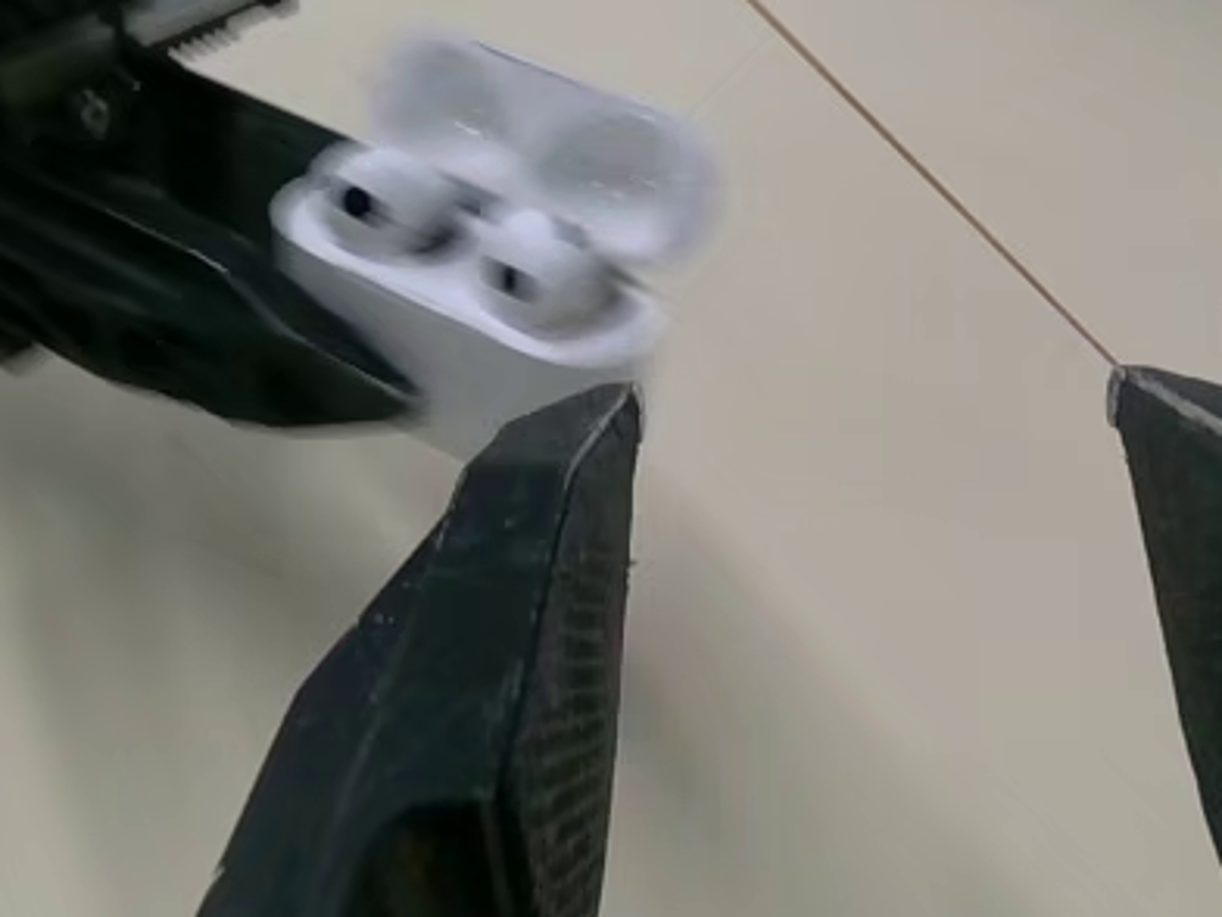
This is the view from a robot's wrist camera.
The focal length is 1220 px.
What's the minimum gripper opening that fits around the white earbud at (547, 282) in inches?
Looks like 0.7 inches.
